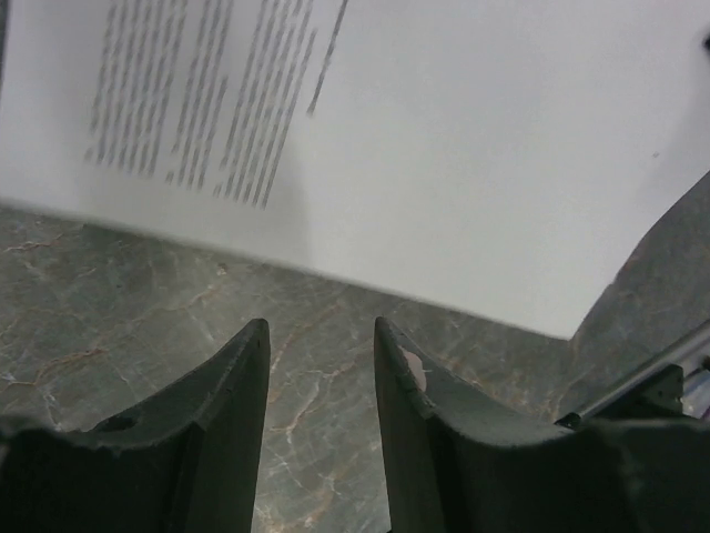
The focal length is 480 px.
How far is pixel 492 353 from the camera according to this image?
14.68 inches

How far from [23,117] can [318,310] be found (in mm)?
171

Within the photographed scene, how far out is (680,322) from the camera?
0.547m

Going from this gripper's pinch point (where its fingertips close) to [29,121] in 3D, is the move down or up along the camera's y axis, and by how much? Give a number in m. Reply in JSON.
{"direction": "up", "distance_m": 0.079}

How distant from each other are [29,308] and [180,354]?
0.071 metres

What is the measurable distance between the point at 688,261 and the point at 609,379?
17.3 centimetres

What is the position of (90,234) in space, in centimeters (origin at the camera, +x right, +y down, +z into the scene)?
(-12.0, -1.4, 20.9)

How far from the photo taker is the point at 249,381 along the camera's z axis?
103 millimetres

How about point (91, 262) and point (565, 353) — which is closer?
point (91, 262)

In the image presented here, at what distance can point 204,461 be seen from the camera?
0.218 feet

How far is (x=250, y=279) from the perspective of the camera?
0.832 ft

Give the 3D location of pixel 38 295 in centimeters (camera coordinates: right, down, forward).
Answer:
(-13.9, 1.3, 20.0)

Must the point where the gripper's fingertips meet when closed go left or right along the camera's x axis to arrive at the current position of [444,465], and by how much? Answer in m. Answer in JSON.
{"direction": "right", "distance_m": 0.022}

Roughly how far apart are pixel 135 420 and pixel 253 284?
184 mm

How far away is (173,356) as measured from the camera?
0.776ft

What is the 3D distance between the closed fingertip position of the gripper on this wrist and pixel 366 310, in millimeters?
152

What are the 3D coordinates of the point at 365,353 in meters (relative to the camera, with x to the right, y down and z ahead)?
(0.006, 0.055, 0.304)

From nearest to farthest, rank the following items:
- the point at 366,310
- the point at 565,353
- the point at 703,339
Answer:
the point at 366,310, the point at 565,353, the point at 703,339

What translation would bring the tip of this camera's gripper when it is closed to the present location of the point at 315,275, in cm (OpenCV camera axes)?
(-1.2, -1.4, 12.7)

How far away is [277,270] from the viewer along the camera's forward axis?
26.2cm

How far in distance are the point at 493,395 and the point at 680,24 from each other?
26.8 centimetres

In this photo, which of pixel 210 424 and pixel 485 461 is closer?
pixel 485 461

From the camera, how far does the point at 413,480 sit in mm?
82

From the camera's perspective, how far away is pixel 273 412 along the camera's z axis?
0.892ft

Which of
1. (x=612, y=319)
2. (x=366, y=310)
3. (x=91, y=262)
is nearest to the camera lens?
(x=91, y=262)

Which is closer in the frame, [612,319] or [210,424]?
[210,424]

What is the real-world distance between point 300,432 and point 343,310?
0.077 metres
